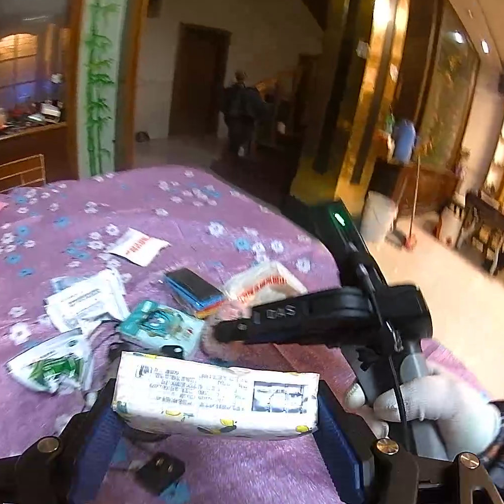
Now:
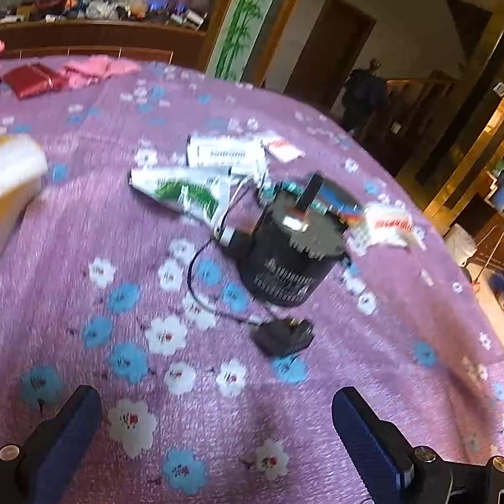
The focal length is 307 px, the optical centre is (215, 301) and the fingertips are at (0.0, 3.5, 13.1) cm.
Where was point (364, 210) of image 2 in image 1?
[224, 292]
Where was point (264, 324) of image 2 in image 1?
[143, 466]
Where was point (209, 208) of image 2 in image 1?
[75, 372]
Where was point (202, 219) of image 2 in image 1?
[73, 385]
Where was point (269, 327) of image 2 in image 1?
[144, 470]
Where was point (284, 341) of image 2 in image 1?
[156, 480]
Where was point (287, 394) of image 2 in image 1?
out of view
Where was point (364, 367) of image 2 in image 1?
[246, 464]
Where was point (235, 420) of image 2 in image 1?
out of view
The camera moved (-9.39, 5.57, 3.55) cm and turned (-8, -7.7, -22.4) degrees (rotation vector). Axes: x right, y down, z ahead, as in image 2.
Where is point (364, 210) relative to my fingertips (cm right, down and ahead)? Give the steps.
In image 1: (224, 292)
Lens distortion: too large to triangulate
Depth by eye ≈ 29.2 cm
Right of the camera ≈ 15.9 cm
Down from the camera ≈ -9.8 cm
Offset = (right, down, depth) − fingertips = (15.9, -9.8, 29.2) − (0.0, 3.5, 13.1) = (15.9, -13.3, 16.1) cm
Between the fingers? no
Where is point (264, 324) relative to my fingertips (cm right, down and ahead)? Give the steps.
In image 1: (143, 466)
Lens distortion: too large to triangulate
Depth by eye ≈ 17.7 cm
Right of the camera = (x − centre x) × depth ÷ focal length = (264 − 215) × 17.7 ÷ 307 = 2.8 cm
Down from the camera = (y − centre y) × depth ÷ focal length = (324 − 301) × 17.7 ÷ 307 = 1.3 cm
Offset = (right, down, depth) − fingertips = (2.8, 1.3, 17.7) − (0.0, 3.5, 13.1) = (2.8, -2.2, 4.6) cm
Between the fingers? no
